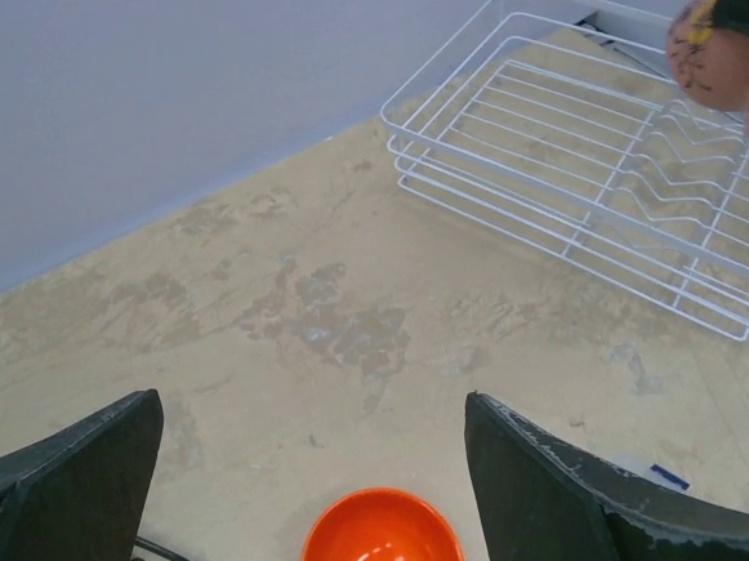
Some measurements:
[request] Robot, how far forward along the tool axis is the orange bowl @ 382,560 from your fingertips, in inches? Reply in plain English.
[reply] The approach depth from the fingertips to the orange bowl @ 382,560 is about 2.2 inches.
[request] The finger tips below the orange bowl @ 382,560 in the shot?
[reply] No.
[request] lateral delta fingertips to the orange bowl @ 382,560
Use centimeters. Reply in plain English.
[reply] The left/right gap between the gripper fingers and the orange bowl @ 382,560 measures 3.9 centimeters to the right.
